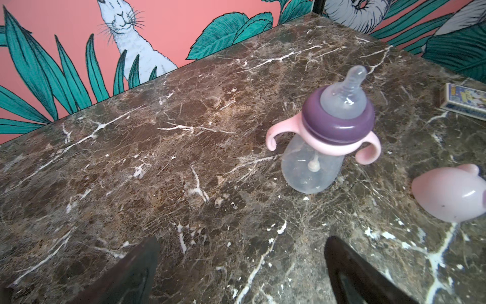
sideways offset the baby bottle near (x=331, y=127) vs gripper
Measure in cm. right by 8.6 cm
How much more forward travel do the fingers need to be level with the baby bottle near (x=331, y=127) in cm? 8.6 cm
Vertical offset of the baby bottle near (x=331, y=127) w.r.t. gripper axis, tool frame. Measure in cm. up by 3.3 cm
